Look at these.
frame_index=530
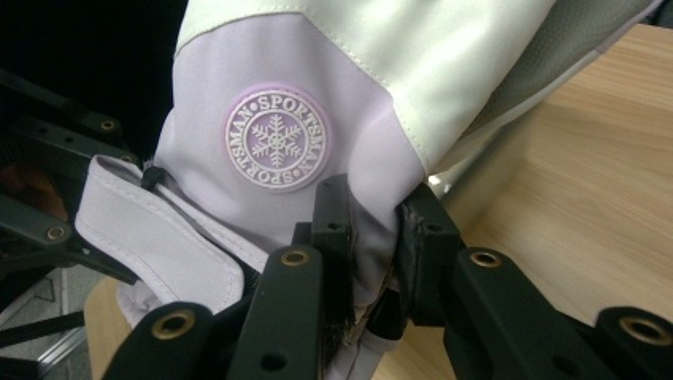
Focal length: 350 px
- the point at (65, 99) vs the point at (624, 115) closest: The point at (65, 99).
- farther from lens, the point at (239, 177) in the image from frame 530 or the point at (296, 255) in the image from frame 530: The point at (239, 177) in the image from frame 530.
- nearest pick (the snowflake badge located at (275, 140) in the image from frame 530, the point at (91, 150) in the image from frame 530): The snowflake badge located at (275, 140) in the image from frame 530.
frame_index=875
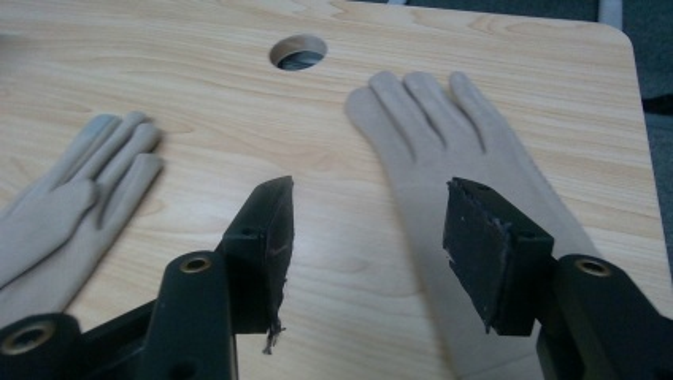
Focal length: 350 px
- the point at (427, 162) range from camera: 19.6 cm.
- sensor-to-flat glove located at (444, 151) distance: 19.8 cm.
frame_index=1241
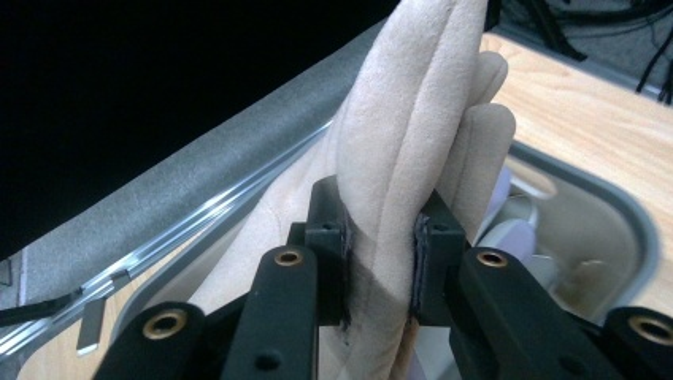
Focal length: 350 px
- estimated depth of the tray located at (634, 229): 16.8 cm.
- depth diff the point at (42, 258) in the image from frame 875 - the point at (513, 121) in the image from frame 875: -4.0 cm.
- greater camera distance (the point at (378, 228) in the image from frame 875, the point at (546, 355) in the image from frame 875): The point at (378, 228) in the image from frame 875.
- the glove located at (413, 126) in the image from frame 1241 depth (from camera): 8.0 cm.
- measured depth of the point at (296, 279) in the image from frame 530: 6.3 cm.
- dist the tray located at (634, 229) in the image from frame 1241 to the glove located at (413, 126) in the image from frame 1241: 15.9 cm.
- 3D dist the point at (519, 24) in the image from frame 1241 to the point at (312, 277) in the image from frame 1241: 139.1 cm.
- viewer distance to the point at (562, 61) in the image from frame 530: 10.2 cm.
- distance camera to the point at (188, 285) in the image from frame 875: 6.0 cm.
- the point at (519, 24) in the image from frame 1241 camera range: 116.3 cm.
